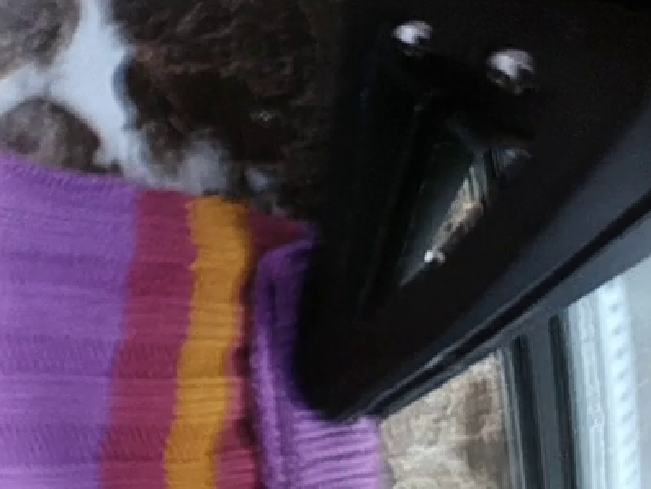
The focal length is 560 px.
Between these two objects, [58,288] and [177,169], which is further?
[177,169]

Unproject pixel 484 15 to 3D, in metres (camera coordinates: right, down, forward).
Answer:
(0.021, -0.031, 0.068)

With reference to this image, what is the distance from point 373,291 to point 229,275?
0.025 metres

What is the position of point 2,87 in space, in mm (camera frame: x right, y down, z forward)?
(-50, -24, 74)

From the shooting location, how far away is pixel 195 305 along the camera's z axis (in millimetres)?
85

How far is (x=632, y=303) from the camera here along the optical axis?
253mm

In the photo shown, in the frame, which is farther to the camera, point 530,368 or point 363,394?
point 530,368

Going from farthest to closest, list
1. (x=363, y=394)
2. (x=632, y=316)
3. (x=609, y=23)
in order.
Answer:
1. (x=632, y=316)
2. (x=363, y=394)
3. (x=609, y=23)

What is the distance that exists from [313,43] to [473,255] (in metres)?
0.072

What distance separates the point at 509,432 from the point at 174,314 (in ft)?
0.395

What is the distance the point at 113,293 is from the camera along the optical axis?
76 mm

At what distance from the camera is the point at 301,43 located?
0.394 ft

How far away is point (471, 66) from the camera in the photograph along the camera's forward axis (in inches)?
2.84

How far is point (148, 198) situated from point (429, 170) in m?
0.051

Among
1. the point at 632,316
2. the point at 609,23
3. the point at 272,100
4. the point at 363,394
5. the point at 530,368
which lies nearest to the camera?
the point at 609,23

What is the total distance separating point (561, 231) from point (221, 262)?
52 millimetres

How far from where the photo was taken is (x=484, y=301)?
0.244 ft

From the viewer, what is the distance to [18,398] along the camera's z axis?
6.4cm

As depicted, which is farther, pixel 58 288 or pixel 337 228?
pixel 337 228

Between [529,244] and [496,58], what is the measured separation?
24mm

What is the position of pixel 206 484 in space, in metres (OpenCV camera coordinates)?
(-0.019, 0.038, 0.082)

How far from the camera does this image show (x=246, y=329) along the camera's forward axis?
9.0cm

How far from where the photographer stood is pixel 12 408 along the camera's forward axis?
2.50 inches
